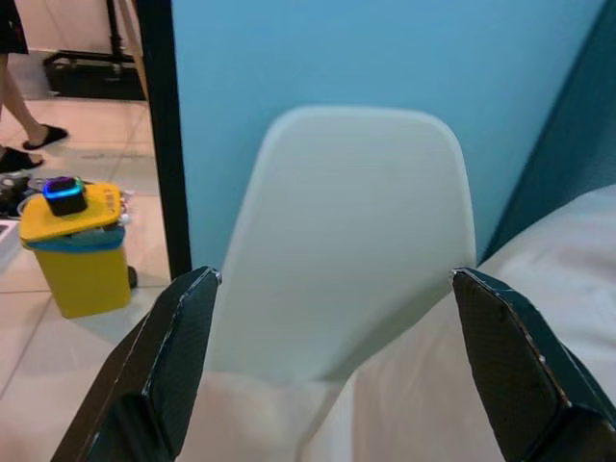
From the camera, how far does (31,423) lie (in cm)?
82.5

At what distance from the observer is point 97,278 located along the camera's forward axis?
1.029 m

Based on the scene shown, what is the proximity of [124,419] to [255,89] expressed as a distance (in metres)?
0.363

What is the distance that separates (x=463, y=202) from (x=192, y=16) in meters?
0.351

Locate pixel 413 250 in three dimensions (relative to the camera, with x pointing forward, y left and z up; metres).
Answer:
(0.492, -0.127, -0.028)

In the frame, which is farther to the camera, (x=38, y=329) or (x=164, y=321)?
(x=38, y=329)

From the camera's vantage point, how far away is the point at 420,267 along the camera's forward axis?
0.506 metres

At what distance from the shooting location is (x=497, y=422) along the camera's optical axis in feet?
0.281

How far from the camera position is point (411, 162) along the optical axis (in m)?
0.440

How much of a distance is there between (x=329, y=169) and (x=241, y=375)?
27.1cm

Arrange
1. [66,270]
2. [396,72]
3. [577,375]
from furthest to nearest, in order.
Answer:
[66,270] → [396,72] → [577,375]

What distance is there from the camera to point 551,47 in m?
0.422

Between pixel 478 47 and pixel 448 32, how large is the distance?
41 mm

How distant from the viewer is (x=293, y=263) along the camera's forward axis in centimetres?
45.1

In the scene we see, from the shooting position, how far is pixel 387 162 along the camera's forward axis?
17.01 inches

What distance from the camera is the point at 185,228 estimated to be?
473mm

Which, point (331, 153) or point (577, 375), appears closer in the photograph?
point (577, 375)

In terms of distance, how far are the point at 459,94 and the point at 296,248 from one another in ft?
0.809

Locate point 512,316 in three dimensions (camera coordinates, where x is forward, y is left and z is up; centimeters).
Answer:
(8.2, -4.2, -1.8)

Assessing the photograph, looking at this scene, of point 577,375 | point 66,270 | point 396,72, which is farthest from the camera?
point 66,270

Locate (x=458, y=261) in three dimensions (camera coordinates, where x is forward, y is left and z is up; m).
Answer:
(0.513, -0.191, -0.043)

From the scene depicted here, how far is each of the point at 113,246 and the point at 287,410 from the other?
72.5 centimetres
